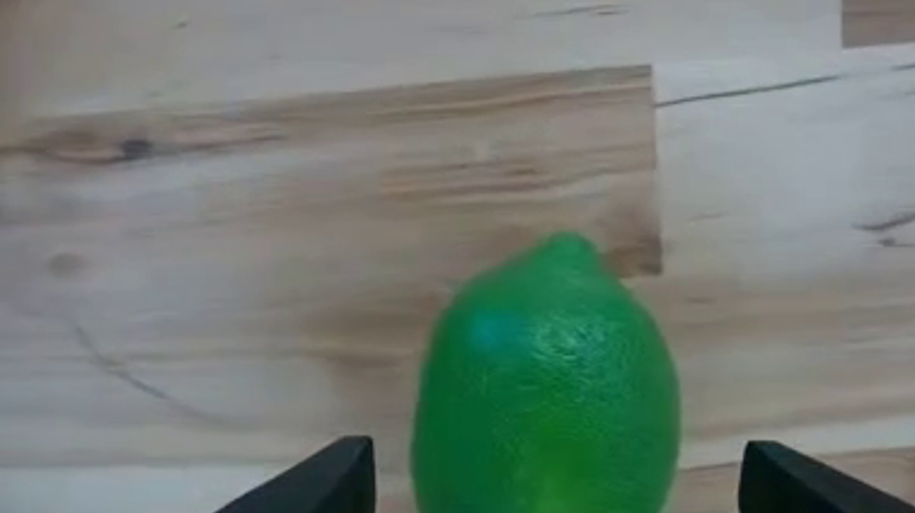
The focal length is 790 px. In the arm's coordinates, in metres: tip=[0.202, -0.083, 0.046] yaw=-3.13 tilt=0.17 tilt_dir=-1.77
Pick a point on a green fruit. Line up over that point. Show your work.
Green fruit: at (548, 410)
Going straight down, the gripper lands at: (561, 439)
Gap right in the image ≈ -0.002 m
Gap up in the image ≈ 0.005 m
Image right, in the arm's axes = (cos(yaw), sin(yaw)) = (cos(-3.13), sin(-3.13)) = (-1.000, -0.012)
Image up, in the arm's axes = (-sin(yaw), cos(yaw)) = (0.012, -1.000)
Move = gap right * image right + gap up * image up = -0.002 * (-1.000, -0.012) + 0.005 * (0.012, -1.000) = (0.002, -0.005) m
Goal = tip + move = (0.202, -0.083) + (0.002, -0.005) = (0.204, -0.088) m
Distance to move = sqrt(0.002^2 + (-0.005)^2) = 0.005 m
Lined up before the move (within 0.02 m)? 0.005 < 0.02, so yes
